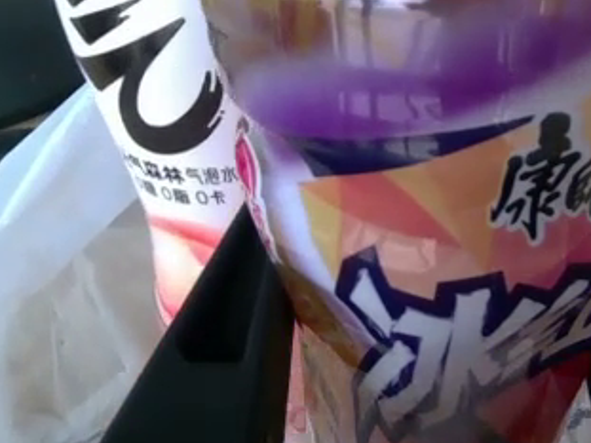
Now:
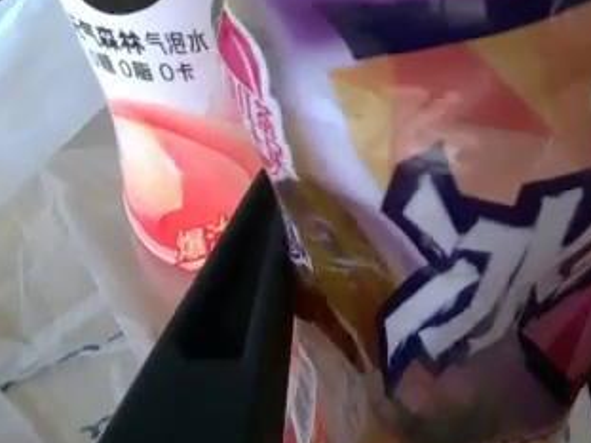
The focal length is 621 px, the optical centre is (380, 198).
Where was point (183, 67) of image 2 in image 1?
[216, 194]
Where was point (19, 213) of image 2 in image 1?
[58, 299]
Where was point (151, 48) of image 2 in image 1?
[190, 180]
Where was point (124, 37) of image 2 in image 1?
[167, 170]
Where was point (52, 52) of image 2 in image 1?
[92, 157]
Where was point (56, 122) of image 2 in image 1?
[93, 217]
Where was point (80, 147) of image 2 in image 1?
[113, 236]
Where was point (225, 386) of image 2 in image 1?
on the gripper
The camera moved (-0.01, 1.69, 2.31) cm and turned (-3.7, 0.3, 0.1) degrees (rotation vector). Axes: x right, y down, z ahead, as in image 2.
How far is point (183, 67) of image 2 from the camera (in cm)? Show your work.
Same point in image 1: (216, 194)
Lens distortion: small
Without the rotation = (216, 194) rotated by (3.7, -0.3, -0.1) degrees = (212, 154)
Parallax in y = 154 - 67 = 87 px
Pixels from centre = 154 - 198 = -44 px
Depth = (focal length * move down - pixels from centre * move ahead) / parallax = (621 * 1.69 - (-44) * 2.31) / 87 = (1049.49 - (-101.64)) / 87 = 1151.13 / 87 = 13.2 cm
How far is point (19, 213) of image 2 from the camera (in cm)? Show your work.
Same point in image 1: (58, 299)
Lens distortion: small
Without the rotation = (58, 299) rotated by (3.7, -0.3, -0.1) degrees = (57, 259)
Parallax in y = 259 - 213 = 46 px
Pixels from centre = 259 - 198 = 61 px
Depth = (focal length * move down - pixels from centre * move ahead) / parallax = (621 * 1.69 - 61 * 2.31) / 46 = (1049.49 - 140.91) / 46 = 908.58 / 46 = 19.8 cm
